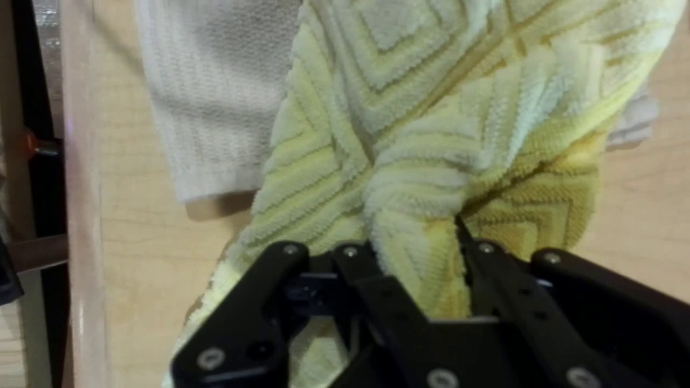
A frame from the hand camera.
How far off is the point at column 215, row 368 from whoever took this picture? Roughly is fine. 78 mm
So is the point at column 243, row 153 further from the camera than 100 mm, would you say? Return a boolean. True
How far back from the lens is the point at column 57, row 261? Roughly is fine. 250 mm
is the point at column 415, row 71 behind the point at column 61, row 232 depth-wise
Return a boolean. False
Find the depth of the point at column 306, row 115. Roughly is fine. 155 mm
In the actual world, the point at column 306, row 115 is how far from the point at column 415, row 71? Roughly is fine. 45 mm
